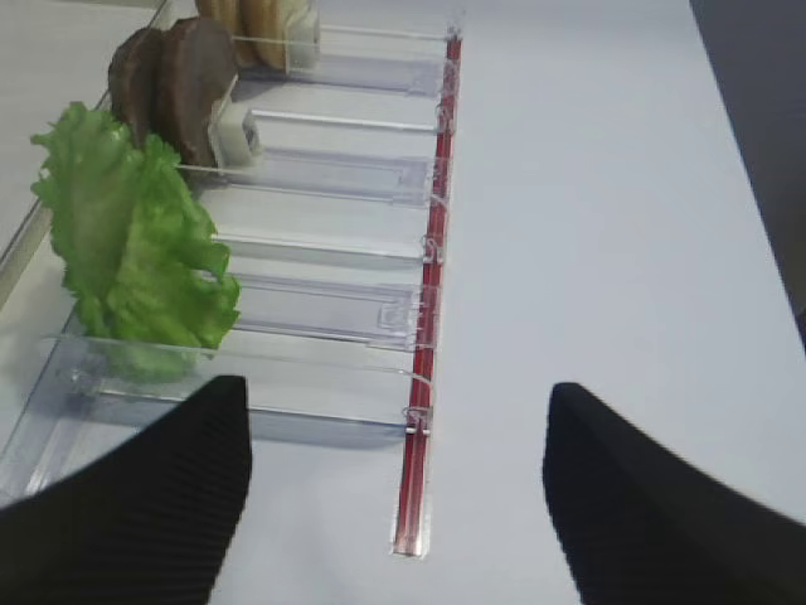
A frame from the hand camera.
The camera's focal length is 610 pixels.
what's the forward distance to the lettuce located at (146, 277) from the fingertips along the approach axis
Around 15.8cm
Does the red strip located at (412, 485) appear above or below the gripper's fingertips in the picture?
Below
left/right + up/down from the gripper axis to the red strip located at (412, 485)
0.4cm right, 12.1cm down
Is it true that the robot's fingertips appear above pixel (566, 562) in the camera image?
Yes
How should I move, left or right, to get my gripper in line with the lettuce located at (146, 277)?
Left
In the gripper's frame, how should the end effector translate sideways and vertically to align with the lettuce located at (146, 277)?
11.7cm left, 3.3cm down
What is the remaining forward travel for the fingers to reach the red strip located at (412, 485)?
Around 12.3cm
